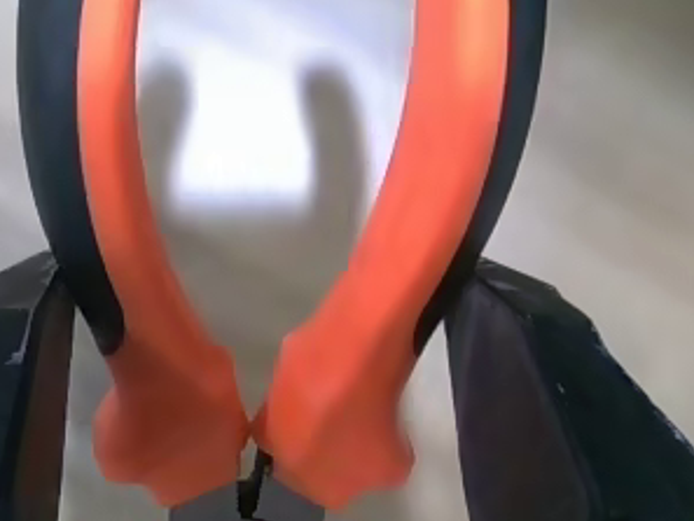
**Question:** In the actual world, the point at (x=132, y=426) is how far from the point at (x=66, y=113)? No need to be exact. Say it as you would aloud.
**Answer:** Four centimetres

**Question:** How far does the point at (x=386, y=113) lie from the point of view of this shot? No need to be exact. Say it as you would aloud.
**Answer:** Twenty-four centimetres

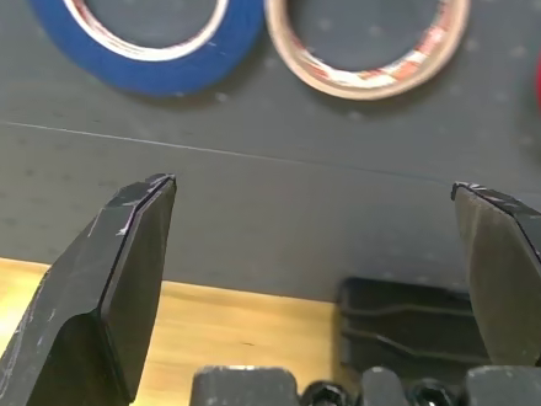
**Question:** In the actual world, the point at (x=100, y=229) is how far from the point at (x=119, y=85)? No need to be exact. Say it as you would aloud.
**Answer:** Eighteen centimetres

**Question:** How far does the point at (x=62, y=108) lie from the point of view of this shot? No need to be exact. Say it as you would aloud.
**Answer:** Twenty-eight centimetres

